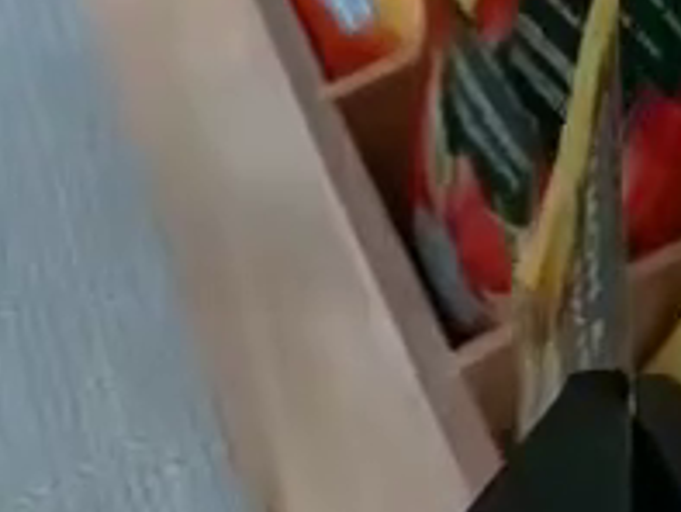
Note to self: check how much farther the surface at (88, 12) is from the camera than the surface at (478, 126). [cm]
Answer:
14.7
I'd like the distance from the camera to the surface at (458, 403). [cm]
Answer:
20.9
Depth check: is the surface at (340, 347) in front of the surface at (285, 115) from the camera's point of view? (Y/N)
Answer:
Y
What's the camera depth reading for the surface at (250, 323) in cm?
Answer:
29.0
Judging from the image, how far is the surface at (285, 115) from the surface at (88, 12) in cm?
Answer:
8.8
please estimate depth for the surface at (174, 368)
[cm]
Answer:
28.9
